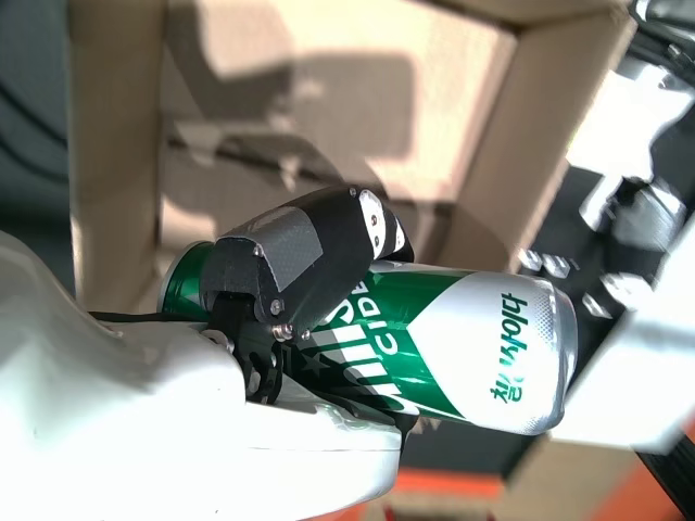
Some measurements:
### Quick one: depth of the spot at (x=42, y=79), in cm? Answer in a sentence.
From the lens, the spot at (x=42, y=79) is about 23.2 centimeters away.

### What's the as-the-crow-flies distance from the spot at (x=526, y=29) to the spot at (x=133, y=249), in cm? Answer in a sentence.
The estimated distance from the spot at (x=133, y=249) to the spot at (x=526, y=29) is 25.7 centimeters.

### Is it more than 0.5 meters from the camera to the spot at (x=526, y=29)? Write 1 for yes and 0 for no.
0

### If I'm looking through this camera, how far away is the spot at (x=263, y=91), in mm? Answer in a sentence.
The range from the camera to the spot at (x=263, y=91) is 244 millimeters.

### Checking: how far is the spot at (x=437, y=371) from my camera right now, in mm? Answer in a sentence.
Along the camera's viewing axis, the spot at (x=437, y=371) is 115 millimeters out.

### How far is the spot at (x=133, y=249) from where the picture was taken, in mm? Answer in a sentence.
Seen from the camera, the spot at (x=133, y=249) lies at a depth of 246 millimeters.

